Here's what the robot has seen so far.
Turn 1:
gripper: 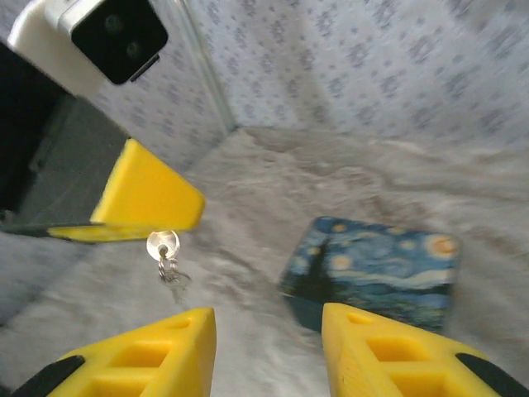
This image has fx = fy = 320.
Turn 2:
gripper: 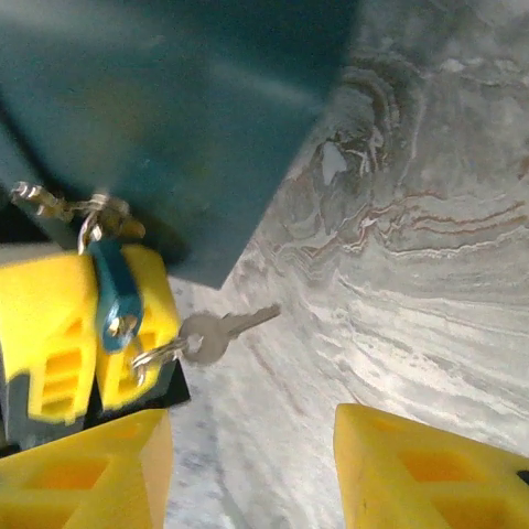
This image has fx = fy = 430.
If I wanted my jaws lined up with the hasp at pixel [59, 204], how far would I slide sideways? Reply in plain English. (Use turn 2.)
0.055m to the left or so.
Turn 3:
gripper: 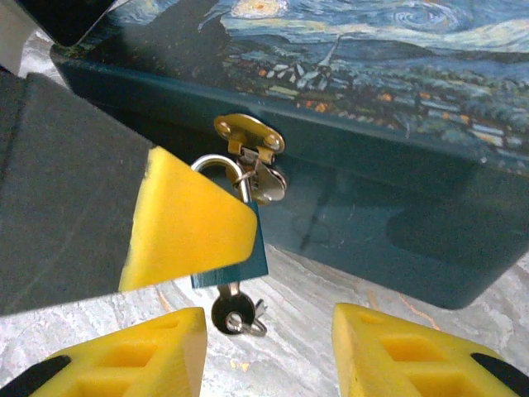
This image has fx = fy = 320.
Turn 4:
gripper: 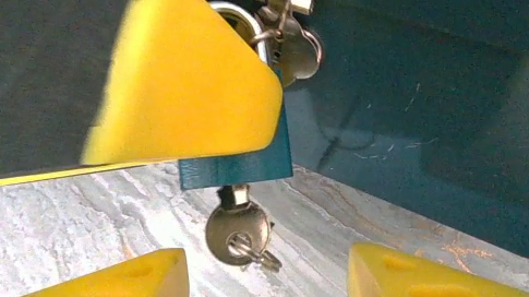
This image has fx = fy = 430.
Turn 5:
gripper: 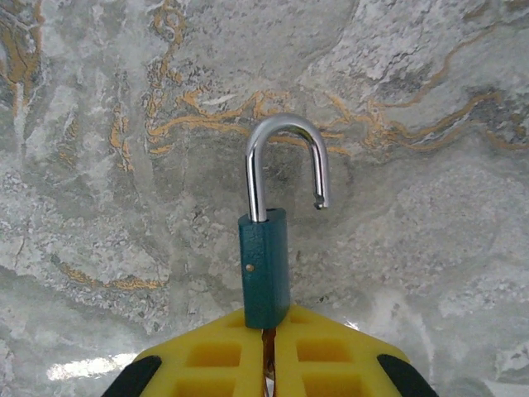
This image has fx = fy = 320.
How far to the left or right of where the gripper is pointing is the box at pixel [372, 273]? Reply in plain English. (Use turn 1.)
My estimate is 0.117m to the right.
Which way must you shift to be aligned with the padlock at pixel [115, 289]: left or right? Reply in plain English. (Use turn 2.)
Left for the padlock at pixel [115, 289].
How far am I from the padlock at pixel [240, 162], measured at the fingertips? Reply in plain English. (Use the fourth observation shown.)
Approximately 0.024m.
